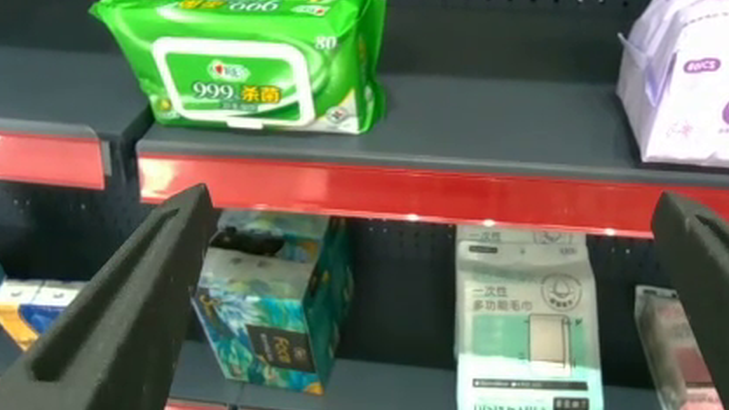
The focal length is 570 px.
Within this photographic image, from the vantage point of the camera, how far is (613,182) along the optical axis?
401 mm

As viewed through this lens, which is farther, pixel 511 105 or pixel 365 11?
pixel 511 105

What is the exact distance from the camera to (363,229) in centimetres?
83.0

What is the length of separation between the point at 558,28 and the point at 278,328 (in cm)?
44.0

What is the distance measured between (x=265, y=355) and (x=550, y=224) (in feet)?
1.282

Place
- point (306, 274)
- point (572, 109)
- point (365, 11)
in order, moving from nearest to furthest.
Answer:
point (365, 11)
point (572, 109)
point (306, 274)

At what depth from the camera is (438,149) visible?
17.09 inches

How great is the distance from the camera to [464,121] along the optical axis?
467 mm

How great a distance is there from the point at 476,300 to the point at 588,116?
0.988ft

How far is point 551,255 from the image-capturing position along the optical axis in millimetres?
724

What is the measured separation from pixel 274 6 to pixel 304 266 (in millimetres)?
296

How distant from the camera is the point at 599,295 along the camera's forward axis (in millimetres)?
795

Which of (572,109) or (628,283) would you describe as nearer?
(572,109)

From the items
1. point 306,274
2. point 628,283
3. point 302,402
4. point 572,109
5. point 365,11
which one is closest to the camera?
point 365,11

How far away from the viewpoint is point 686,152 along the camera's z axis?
0.392m

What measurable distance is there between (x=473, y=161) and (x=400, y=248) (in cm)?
43.3

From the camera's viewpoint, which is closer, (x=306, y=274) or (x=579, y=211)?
(x=579, y=211)

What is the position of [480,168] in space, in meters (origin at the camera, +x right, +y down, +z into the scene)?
(0.085, -0.026, 0.416)

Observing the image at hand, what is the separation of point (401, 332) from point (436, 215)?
1.285 ft

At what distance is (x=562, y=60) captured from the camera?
1.793 ft

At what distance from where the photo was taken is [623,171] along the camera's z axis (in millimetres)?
402

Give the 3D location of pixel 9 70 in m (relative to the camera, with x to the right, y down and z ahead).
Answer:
(-0.323, -0.122, 0.543)

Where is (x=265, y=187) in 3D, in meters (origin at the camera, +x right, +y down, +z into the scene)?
(-0.074, -0.013, 0.443)
